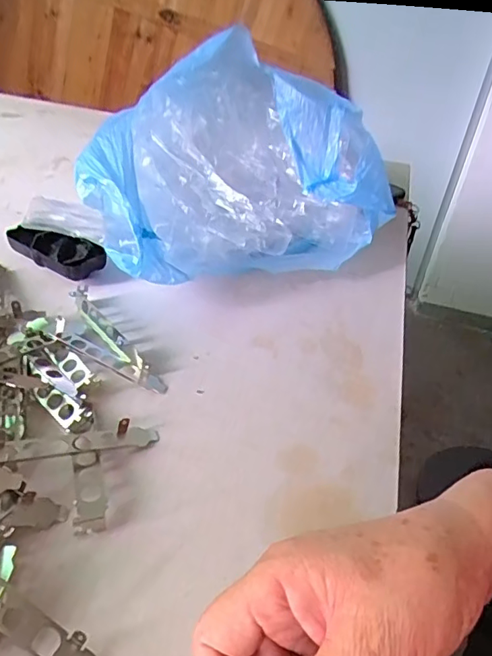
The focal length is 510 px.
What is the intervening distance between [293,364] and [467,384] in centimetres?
126.1

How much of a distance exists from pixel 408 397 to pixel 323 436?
3.740 ft

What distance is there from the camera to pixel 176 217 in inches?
20.09

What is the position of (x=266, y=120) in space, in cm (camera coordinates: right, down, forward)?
(2.2, -22.6, 55.8)

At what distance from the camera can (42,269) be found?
0.526 meters

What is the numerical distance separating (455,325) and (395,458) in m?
1.415

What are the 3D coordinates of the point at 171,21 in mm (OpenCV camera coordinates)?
(-206, -849, 1414)

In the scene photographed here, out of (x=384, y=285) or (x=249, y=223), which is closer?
(x=249, y=223)

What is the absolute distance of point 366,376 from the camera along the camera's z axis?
0.447 meters

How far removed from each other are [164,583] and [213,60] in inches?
20.42

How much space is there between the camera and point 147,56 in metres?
1.467

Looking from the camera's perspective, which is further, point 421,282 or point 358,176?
point 421,282

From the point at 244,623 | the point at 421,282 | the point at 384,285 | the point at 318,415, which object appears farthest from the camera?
the point at 421,282

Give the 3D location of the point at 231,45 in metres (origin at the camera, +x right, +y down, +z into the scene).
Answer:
(-0.015, -0.301, 0.545)

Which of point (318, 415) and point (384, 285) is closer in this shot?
point (318, 415)

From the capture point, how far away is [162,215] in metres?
0.512

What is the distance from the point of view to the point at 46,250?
1.778 ft

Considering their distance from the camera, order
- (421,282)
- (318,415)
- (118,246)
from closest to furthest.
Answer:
1. (318,415)
2. (118,246)
3. (421,282)

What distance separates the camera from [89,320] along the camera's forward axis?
47.7 cm

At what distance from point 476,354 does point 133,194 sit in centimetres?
145.3

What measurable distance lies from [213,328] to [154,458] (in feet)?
0.513

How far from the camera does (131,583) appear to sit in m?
0.290

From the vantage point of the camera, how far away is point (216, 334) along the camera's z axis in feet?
1.561
